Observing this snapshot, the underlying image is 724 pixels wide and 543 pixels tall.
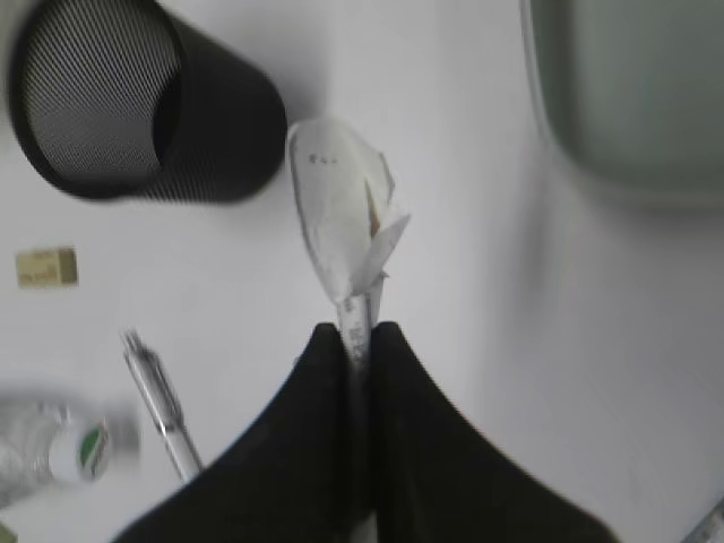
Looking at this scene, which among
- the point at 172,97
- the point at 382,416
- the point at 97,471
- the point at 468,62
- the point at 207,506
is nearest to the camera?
the point at 207,506

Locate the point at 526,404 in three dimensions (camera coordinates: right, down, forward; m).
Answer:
(0.080, 0.076, 0.274)

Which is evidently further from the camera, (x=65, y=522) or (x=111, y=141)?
(x=65, y=522)

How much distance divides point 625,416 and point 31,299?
1.102 feet

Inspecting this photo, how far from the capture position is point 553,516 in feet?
0.191

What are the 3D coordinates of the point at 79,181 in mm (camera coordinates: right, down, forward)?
(-115, -28, 225)

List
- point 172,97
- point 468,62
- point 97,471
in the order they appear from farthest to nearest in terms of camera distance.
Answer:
point 97,471, point 172,97, point 468,62

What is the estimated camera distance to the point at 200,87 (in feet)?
0.687

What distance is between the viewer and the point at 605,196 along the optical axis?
25.5cm

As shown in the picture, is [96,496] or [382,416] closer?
[382,416]

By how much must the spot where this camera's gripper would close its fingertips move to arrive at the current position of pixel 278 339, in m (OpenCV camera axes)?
(-0.045, 0.023, 0.181)

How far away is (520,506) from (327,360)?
0.150 feet

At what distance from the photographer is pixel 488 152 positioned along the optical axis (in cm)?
26.4

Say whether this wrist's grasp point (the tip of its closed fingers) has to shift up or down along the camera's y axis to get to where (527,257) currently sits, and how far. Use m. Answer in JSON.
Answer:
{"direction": "up", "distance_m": 0.022}

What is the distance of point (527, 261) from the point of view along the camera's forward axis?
26.6cm

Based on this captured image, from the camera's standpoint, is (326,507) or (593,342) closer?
(326,507)

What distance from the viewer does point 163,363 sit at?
0.320m

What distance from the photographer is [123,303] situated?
322 mm

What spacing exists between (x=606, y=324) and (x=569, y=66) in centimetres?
12.0

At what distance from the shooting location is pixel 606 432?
26.7 centimetres

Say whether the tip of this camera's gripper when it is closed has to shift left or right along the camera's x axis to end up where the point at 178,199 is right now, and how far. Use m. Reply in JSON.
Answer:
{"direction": "left", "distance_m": 0.080}

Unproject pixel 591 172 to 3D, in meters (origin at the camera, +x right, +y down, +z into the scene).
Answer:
(0.103, -0.036, 0.255)

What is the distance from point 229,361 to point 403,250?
0.118 metres

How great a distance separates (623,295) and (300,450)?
0.225m

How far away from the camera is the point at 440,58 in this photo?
10.33 inches

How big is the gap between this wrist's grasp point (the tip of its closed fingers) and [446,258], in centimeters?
16.1

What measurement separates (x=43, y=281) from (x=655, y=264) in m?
0.332
